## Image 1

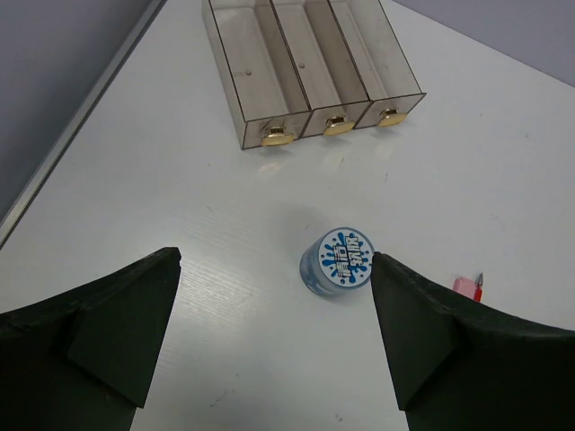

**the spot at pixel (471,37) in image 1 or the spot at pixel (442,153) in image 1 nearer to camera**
spot at pixel (442,153) in image 1

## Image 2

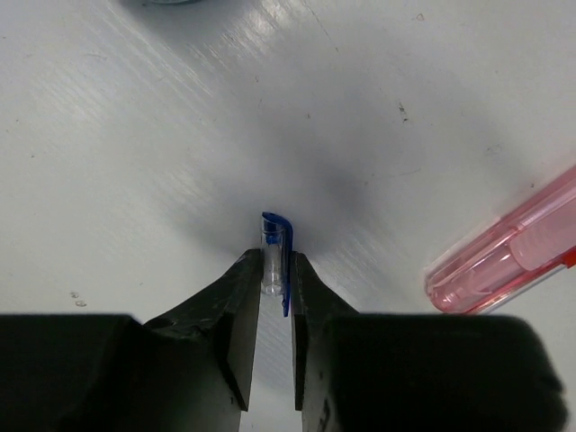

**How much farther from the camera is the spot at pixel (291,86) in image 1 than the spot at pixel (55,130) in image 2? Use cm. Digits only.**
31.6

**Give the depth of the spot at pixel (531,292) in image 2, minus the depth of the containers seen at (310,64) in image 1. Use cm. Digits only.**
-35.6

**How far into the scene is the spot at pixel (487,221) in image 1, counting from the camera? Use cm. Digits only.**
48.4

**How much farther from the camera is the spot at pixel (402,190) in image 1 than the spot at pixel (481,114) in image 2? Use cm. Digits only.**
35.4

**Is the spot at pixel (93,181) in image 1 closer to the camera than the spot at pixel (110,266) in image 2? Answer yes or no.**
no

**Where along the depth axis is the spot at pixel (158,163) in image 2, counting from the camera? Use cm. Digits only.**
12.7

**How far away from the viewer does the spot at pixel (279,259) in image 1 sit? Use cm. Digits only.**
40.9

